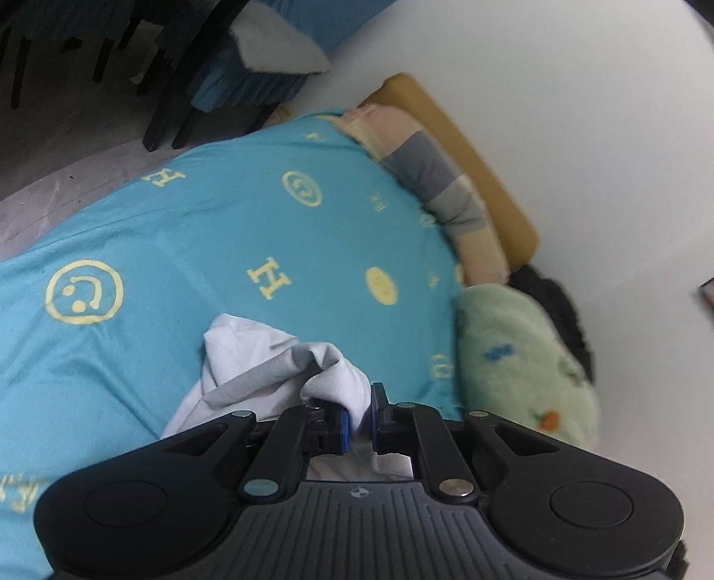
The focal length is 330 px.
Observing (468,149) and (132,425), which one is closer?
(132,425)

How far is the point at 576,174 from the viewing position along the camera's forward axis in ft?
3.242

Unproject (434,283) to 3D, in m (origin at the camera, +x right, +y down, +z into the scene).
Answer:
(0.157, -0.057, 0.705)

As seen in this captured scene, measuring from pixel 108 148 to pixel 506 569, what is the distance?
3.563 ft

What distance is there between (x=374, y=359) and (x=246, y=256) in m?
0.216

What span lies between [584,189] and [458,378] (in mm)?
972

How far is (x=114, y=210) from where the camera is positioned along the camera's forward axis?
26.6 cm

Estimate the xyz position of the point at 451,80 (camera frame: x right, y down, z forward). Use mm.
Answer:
(324, -828, 957)

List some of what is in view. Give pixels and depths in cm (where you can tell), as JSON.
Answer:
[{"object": "striped pillow", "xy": [442, 179], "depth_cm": 81.2}, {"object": "white garment", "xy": [250, 370]}, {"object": "blue bedsheet", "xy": [223, 232], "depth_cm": 35.3}]

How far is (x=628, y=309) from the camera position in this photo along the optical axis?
1.025m

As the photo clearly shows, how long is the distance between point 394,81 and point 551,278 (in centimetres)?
99.5

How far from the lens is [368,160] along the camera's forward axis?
2.393 feet

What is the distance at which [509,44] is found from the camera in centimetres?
80.3

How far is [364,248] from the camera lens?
1.812 ft

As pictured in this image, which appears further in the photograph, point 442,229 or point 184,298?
point 442,229

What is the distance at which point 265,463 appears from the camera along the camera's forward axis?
0.069 meters

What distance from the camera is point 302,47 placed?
2.446 ft

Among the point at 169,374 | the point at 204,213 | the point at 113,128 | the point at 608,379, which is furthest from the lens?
the point at 608,379
